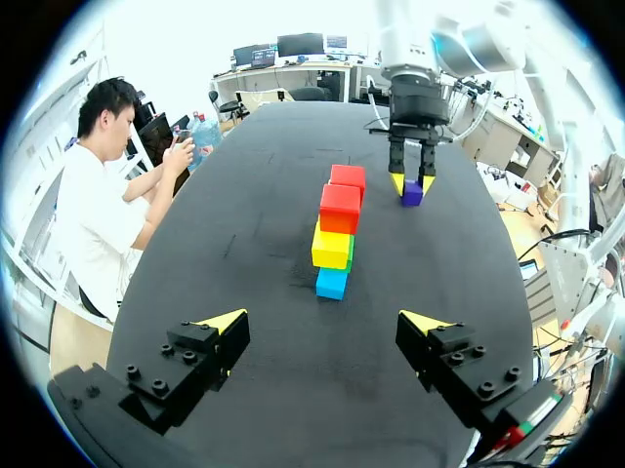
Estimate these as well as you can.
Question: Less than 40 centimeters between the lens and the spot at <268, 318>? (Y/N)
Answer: Y.

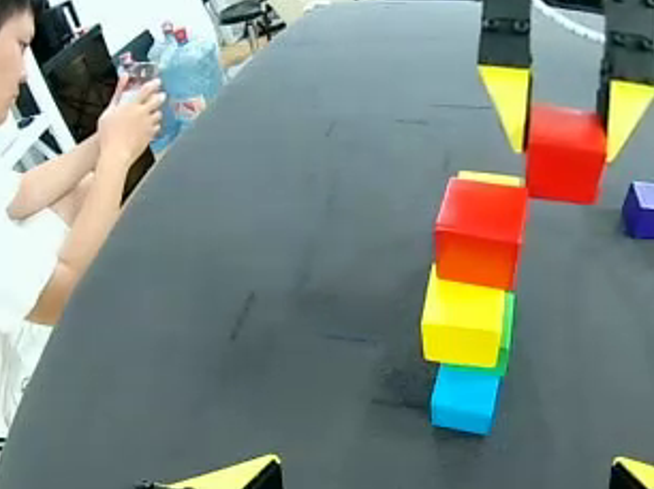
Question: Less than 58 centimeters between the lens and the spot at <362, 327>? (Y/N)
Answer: Y.

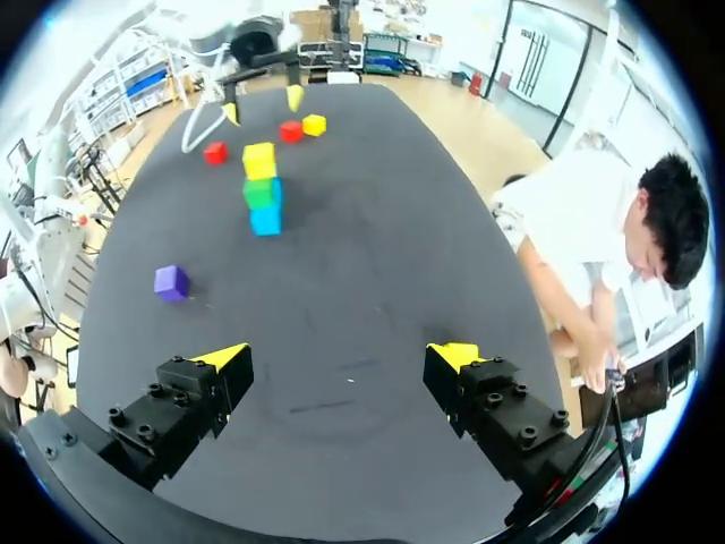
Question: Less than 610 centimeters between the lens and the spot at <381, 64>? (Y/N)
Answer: Y.

